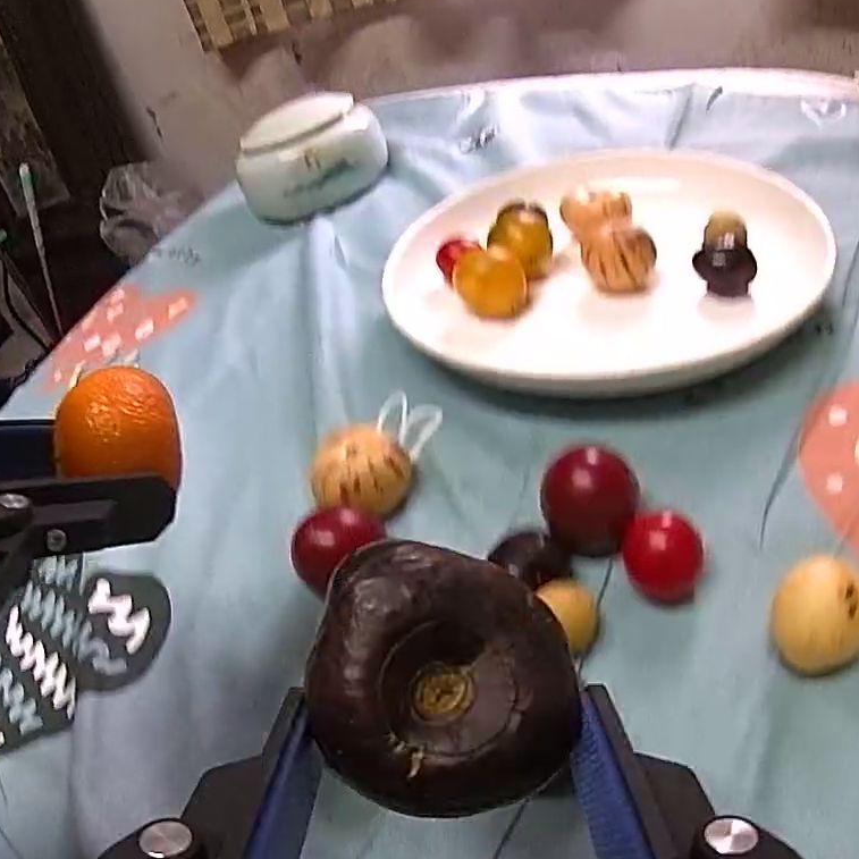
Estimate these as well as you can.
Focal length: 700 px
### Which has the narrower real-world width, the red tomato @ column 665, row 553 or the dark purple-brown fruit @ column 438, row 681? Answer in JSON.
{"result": "red tomato"}

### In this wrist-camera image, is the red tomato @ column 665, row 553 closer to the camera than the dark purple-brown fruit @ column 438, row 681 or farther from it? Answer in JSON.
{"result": "farther"}

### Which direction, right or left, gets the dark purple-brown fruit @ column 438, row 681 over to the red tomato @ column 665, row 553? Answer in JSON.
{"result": "right"}

